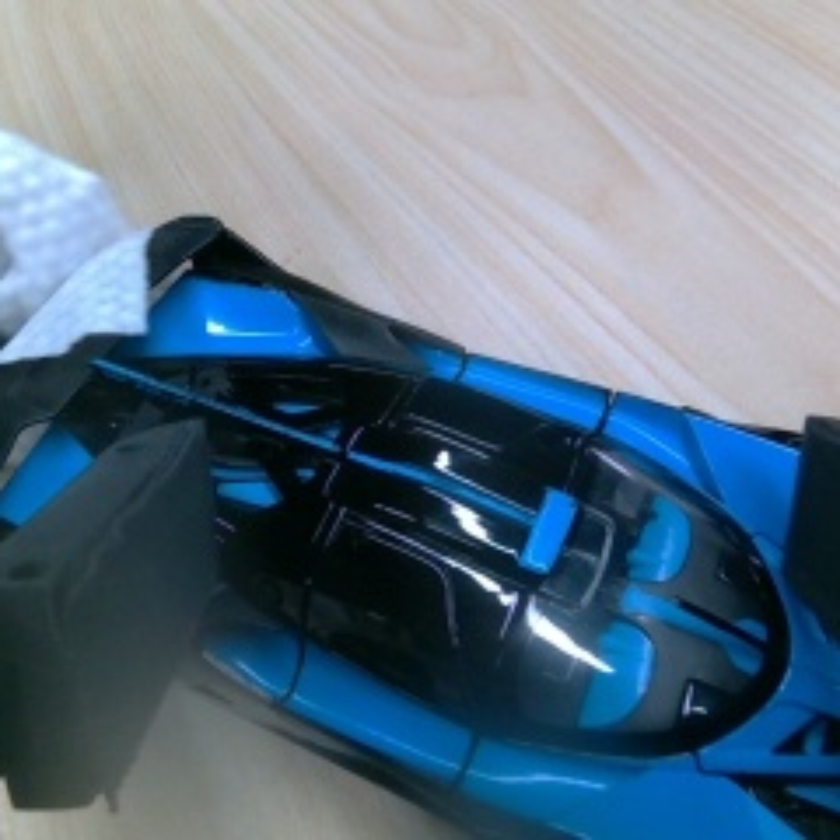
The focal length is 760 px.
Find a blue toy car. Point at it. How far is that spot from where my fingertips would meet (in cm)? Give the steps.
Where the fingertips would meet: at (496, 463), depth ≈ 11.2 cm
Blue toy car: at (505, 621), depth ≈ 9.2 cm
Forward = object depth - fingertip depth = 9.2 - 11.2 = -2.0 cm
Right of the fingertips ≈ 0.0 cm
Down from the fingertips ≈ 1.8 cm
Straight-line distance = √(forward² + right² + down²) = √((-2.0)² + 0.0² + 1.8²) = 2.7 cm
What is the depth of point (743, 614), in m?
0.098
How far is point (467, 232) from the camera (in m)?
0.176
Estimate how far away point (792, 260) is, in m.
0.162
